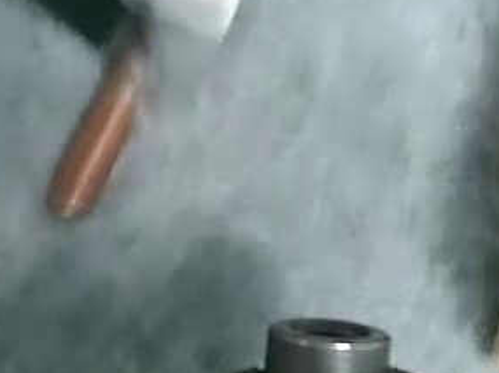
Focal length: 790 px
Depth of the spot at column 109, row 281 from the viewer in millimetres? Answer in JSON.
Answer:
{"value_mm": 170}
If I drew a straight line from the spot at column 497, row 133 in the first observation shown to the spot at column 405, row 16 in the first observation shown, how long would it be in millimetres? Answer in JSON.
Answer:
{"value_mm": 41}
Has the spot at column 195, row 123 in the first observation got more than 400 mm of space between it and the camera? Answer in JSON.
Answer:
{"value": false}
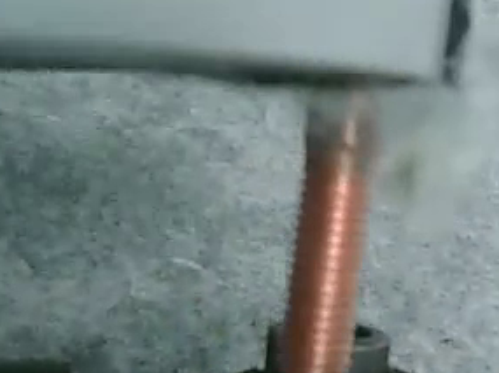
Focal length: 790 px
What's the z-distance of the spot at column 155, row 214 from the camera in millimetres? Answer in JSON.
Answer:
{"value_mm": 265}
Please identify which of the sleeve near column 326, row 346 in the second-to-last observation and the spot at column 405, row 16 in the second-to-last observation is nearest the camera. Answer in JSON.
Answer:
{"value": "sleeve near column 326, row 346 in the second-to-last observation"}
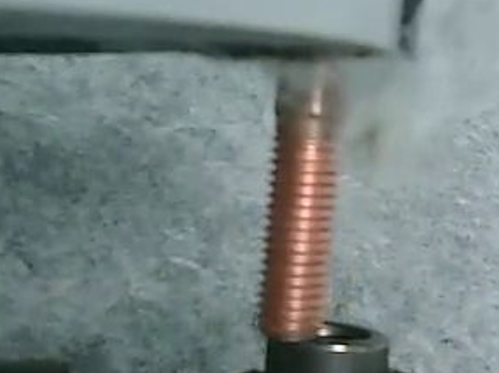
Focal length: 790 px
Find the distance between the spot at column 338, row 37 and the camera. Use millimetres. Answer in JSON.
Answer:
{"value_mm": 82}
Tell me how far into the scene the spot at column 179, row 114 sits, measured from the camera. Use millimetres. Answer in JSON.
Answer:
{"value_mm": 305}
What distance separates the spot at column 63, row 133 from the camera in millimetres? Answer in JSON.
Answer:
{"value_mm": 286}
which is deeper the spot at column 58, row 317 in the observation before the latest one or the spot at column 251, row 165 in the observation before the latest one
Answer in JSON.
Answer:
{"value": "spot at column 251, row 165 in the observation before the latest one"}
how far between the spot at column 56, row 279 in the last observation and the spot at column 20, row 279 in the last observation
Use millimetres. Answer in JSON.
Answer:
{"value_mm": 10}
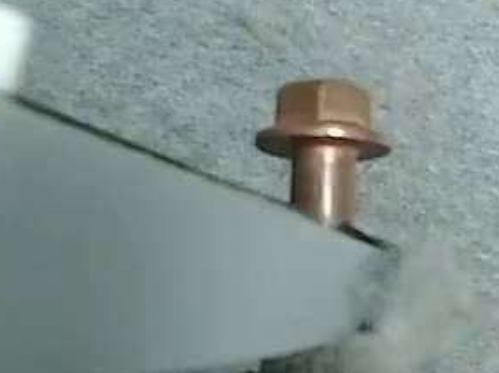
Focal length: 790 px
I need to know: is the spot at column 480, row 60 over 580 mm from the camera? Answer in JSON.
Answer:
{"value": false}
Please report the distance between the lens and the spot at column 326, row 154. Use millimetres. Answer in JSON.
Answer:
{"value_mm": 114}
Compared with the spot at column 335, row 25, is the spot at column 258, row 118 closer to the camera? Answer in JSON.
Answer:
{"value": true}
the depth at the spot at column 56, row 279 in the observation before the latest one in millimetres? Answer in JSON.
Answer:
{"value_mm": 240}
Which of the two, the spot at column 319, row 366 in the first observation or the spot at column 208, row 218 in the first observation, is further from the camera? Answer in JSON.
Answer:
{"value": "spot at column 208, row 218 in the first observation"}
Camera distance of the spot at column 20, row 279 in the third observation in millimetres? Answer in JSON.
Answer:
{"value_mm": 238}
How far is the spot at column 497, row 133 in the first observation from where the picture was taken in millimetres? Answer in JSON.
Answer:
{"value_mm": 194}
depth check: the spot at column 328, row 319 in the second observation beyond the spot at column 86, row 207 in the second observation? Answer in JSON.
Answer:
{"value": false}
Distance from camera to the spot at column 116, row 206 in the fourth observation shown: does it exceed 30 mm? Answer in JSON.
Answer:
{"value": true}
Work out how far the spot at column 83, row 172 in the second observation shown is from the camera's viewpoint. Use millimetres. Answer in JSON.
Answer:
{"value_mm": 274}
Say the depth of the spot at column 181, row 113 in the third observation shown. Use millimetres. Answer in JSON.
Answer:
{"value_mm": 305}
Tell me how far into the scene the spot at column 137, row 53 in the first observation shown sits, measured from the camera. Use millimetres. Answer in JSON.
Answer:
{"value_mm": 186}
